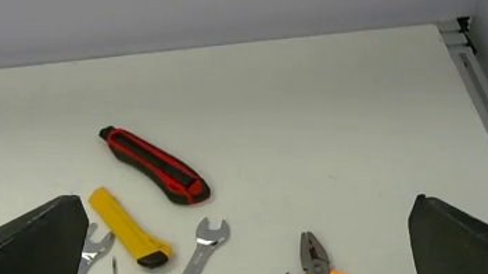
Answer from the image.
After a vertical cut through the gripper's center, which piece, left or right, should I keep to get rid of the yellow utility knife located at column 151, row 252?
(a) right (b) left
a
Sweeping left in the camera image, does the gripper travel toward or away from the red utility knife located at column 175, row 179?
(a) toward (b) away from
a
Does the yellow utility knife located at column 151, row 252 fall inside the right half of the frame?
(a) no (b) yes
a
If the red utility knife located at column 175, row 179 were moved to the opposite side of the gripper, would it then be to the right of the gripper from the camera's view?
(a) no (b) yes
b
